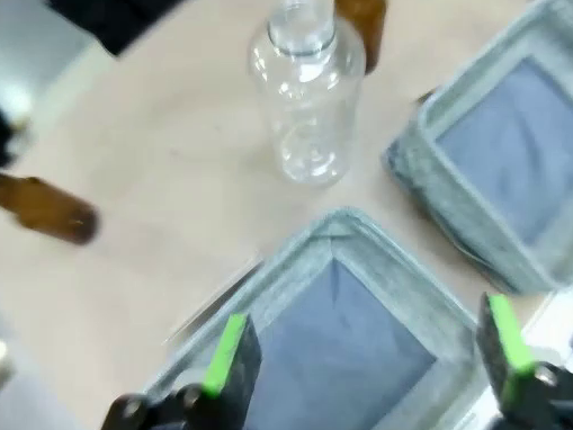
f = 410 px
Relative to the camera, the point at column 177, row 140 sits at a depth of 46.6 centimeters.
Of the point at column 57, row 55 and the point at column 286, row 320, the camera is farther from the point at column 57, row 55.
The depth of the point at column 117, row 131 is 47.7 centimeters.
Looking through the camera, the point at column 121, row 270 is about 44.0 centimeters away.
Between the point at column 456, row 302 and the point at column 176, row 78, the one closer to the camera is the point at column 456, row 302.
